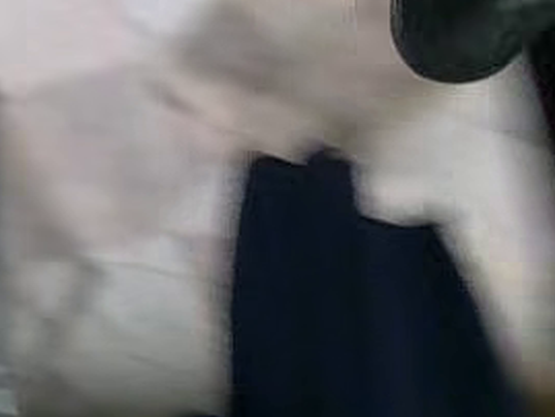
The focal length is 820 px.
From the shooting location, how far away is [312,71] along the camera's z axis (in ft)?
3.084

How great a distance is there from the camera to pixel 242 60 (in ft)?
3.029

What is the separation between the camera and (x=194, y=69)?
3.045 ft

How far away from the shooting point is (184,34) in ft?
2.920

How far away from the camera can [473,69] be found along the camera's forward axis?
0.330 feet

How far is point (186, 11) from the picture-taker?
0.870 meters

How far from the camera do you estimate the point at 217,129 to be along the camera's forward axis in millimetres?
1001

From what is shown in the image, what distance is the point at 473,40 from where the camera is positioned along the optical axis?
92 millimetres

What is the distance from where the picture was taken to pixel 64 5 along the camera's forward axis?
857mm
